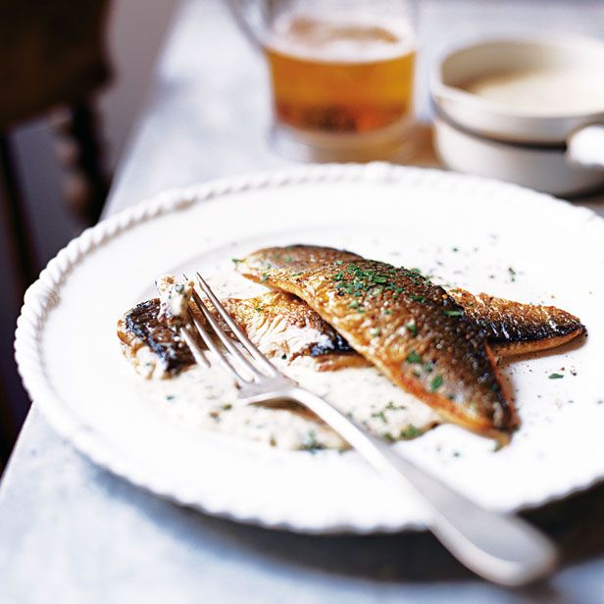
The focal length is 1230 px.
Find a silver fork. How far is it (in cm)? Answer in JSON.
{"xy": [443, 505], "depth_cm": 39.4}
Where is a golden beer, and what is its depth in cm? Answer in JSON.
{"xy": [339, 75], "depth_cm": 65.1}
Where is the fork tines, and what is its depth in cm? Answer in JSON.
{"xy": [226, 339], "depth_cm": 47.4}
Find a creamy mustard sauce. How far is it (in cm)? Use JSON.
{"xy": [288, 424], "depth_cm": 44.0}
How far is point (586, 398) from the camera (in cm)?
45.3
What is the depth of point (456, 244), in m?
0.555
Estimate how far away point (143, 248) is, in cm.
54.6
